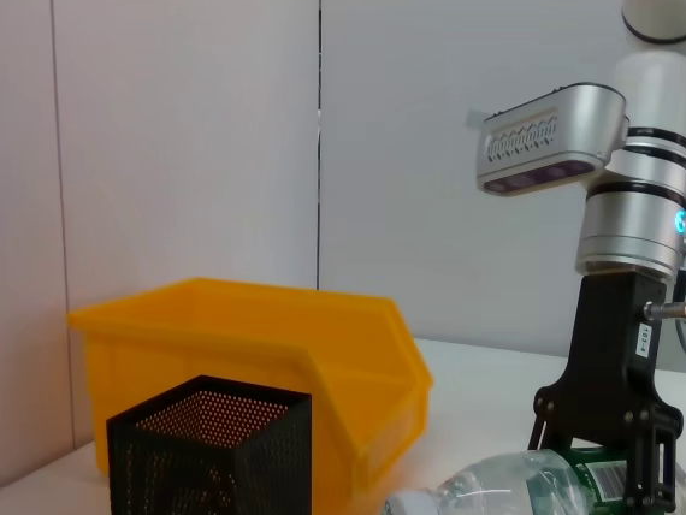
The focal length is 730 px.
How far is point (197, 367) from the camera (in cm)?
46.6
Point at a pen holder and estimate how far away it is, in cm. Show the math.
Position in the image: (212, 467)
Endpoints: (110, 460), (311, 460)
Span in the image = 311 - 110 = 201 px
Physical span ≈ 9.7 cm
Depth = focal length * physical span / span in the image = 730 * 9.7 / 201 = 35.2 cm
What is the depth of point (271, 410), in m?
0.39
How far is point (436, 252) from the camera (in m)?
0.88
